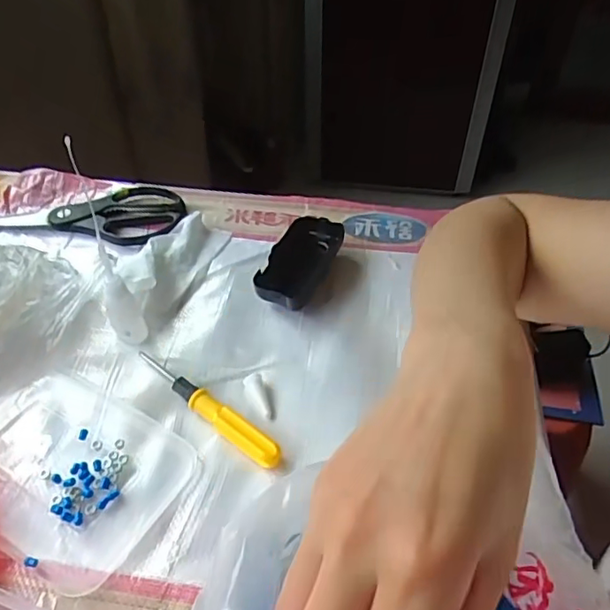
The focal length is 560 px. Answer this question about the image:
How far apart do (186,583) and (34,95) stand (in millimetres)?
1499

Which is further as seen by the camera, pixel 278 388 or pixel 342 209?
pixel 342 209

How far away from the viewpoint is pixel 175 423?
0.407 m

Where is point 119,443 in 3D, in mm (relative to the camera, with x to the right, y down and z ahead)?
(-130, 97, 391)

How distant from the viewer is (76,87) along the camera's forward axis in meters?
1.491

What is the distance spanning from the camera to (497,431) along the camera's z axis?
203mm

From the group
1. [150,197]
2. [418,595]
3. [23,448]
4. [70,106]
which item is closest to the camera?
[418,595]

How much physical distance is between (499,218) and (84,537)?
344 mm

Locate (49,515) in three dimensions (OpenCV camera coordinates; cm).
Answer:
(-16.4, 13.5, 35.8)

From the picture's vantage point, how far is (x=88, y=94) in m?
1.537

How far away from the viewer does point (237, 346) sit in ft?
1.519

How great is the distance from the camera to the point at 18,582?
334mm

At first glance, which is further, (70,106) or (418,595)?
(70,106)

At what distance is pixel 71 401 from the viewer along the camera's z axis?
42.1 centimetres

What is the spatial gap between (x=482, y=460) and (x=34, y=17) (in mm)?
1448

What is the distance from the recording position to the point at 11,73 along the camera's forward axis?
139.9cm

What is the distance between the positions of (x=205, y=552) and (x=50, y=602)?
91 millimetres

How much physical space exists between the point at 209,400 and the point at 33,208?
0.341m

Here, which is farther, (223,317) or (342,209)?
(342,209)

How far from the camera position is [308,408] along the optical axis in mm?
425

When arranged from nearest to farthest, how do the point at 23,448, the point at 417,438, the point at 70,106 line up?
the point at 417,438, the point at 23,448, the point at 70,106

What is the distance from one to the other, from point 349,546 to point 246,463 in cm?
21.4

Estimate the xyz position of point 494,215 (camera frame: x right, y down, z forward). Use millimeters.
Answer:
(133, -63, 392)
